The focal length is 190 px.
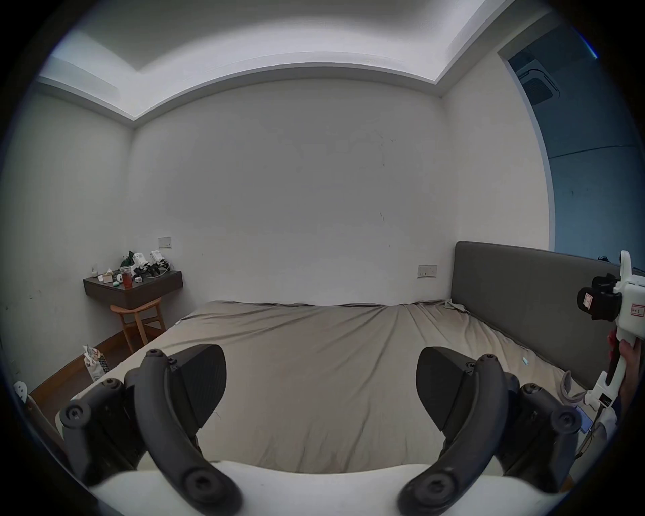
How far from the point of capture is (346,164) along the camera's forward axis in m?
1.24

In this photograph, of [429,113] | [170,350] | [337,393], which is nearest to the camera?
[337,393]

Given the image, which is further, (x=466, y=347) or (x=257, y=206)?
(x=257, y=206)

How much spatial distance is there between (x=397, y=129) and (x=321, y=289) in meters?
1.37

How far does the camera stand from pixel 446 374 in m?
0.07

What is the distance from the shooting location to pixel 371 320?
1.13 meters

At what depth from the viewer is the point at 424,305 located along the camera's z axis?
1312mm

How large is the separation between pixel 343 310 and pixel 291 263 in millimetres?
489

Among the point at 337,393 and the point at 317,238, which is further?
the point at 317,238

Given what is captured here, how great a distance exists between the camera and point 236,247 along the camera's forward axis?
131.5cm

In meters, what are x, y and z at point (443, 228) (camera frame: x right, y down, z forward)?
(0.950, -0.240, 1.302)

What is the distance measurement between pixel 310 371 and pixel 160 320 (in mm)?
1379

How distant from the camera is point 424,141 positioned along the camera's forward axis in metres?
1.20

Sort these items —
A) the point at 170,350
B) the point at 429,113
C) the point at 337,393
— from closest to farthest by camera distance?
the point at 337,393 → the point at 170,350 → the point at 429,113

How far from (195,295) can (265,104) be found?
166.6 cm

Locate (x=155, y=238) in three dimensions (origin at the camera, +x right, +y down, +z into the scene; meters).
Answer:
(-1.524, -0.186, 1.295)

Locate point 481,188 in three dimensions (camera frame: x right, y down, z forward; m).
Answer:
(1.126, -0.495, 0.990)

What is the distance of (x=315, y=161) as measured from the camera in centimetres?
123.6

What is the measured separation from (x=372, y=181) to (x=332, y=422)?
1362 mm

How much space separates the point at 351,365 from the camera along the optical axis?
708 mm

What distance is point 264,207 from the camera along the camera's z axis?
127.8cm

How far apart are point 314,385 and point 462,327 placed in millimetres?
927
